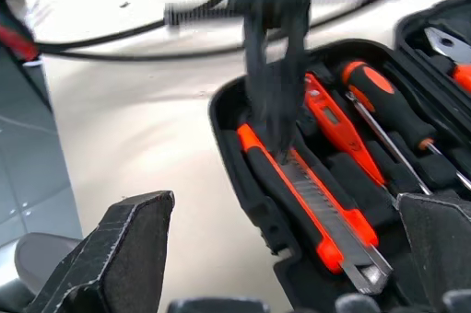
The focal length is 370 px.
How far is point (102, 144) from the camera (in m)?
0.277
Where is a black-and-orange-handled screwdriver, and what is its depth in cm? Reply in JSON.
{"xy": [386, 104], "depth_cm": 23.7}
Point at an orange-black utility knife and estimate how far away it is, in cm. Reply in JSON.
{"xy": [312, 204], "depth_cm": 19.8}
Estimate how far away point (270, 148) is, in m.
0.216
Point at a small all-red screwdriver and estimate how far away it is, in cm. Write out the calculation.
Pixel: (343, 130)
Opposite edges: (329, 141), (352, 124)
Apparent size = √((352 - 329)² + (141 - 124)²) = 29 px
True size ≈ 1.9 cm
Depth = focal length · true size / apparent size = 370 · 1.9 / 29 = 24.2 cm
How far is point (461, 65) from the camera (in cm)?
24.5
